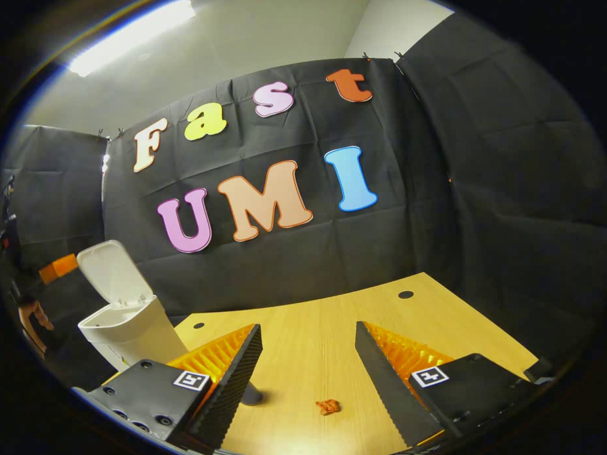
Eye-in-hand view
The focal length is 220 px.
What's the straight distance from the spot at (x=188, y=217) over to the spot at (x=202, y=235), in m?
0.128 m.

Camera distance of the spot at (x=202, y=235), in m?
0.969 m.

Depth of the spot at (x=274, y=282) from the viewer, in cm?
96.7 cm.

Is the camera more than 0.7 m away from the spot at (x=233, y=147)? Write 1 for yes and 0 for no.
1

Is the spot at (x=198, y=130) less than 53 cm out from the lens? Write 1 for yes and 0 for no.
0

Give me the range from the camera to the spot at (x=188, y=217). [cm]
97.3 cm.

